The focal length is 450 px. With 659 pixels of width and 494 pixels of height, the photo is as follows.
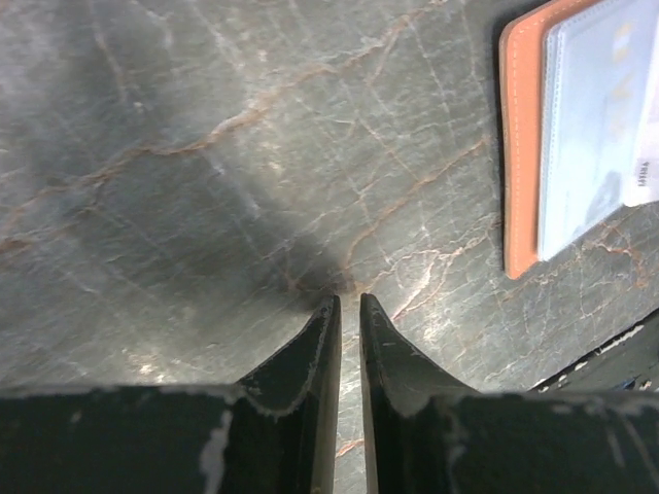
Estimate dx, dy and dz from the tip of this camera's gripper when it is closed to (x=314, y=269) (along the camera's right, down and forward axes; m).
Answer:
(-0.011, -0.012, -0.008)

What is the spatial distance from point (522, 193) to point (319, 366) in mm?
110

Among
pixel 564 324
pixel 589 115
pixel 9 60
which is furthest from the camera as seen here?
pixel 564 324

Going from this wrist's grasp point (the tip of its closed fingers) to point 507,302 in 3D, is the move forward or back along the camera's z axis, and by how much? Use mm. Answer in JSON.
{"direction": "forward", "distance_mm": 51}

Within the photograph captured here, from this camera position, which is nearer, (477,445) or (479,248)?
(477,445)

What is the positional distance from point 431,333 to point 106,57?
149 mm

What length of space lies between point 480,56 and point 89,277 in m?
0.123

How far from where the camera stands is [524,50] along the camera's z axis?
0.127 metres

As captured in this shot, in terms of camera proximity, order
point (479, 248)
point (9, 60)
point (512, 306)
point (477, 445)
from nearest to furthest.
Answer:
1. point (477, 445)
2. point (9, 60)
3. point (479, 248)
4. point (512, 306)

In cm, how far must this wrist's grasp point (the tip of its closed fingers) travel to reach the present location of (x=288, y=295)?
2.1

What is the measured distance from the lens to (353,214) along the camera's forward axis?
13.7cm

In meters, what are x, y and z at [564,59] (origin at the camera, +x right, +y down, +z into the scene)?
(0.071, -0.057, 0.130)

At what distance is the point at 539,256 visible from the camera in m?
0.180

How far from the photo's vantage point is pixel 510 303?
0.202 meters

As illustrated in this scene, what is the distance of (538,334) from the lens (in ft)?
0.755

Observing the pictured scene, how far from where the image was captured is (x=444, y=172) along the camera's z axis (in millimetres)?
145

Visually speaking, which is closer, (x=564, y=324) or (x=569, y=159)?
(x=569, y=159)

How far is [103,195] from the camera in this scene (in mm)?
103

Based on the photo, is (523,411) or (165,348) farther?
(165,348)

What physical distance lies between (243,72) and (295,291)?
0.067 meters

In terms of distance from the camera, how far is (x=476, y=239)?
0.169 m

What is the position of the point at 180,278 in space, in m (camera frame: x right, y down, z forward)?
(-0.040, 0.008, 0.122)

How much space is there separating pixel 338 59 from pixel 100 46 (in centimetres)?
5.3

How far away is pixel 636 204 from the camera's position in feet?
0.694

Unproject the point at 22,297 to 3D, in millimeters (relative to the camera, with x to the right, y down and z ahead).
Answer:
(-71, 12, 107)

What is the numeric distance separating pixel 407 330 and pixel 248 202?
3.56 inches

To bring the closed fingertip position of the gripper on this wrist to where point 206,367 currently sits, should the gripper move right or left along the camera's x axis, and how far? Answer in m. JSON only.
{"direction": "left", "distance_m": 0.045}
